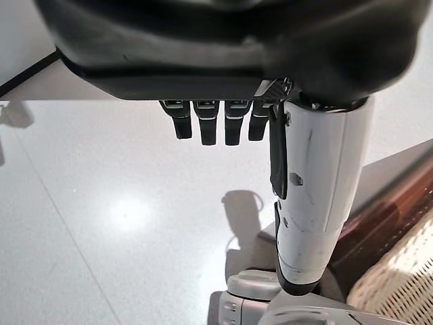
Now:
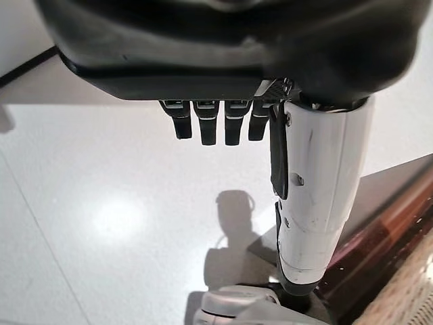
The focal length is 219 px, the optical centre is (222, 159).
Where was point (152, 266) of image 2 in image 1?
[167, 251]
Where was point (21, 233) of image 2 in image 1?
[44, 221]
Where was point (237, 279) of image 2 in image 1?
[247, 264]
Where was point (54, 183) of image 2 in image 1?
[73, 174]
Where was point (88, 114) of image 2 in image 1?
[102, 109]
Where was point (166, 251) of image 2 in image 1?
[180, 237]
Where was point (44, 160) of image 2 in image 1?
[63, 153]
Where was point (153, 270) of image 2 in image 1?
[168, 255]
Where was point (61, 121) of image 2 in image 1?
[77, 116]
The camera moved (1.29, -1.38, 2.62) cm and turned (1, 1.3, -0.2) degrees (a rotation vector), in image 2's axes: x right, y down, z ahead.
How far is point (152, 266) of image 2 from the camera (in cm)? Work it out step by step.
In image 1: (167, 251)
Lens distortion: small
Without the rotation = (167, 251) rotated by (-1, -1.3, 0.2) degrees = (161, 256)
Disparity in y = 256 − 266 = -10 px
Pixels from centre = 256 − 159 = 97 px
Depth = (focal length × move down − pixels from centre × move ahead) ÷ disparity = (219 × (-1.38) − 97 × 2.62) ÷ (-10) = (-302.22 − 254.14) ÷ (-10) = -556.36 ÷ (-10) = 55.6 cm
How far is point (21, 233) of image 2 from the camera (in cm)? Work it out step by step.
In image 1: (44, 221)
Lens distortion: small
Without the rotation = (44, 221) rotated by (-1, -1.3, 0.2) degrees = (34, 226)
Disparity in x = 34 − 21 = 13 px
Pixels from centre = 34 − 222 = -188 px
Depth = (focal length × move right − pixels from centre × move ahead) ÷ disparity = (219 × 1.29 − (-188) × 2.62) ÷ 13 = (282.51 − (-492.56)) ÷ 13 = 775.07 ÷ 13 = 59.6 cm
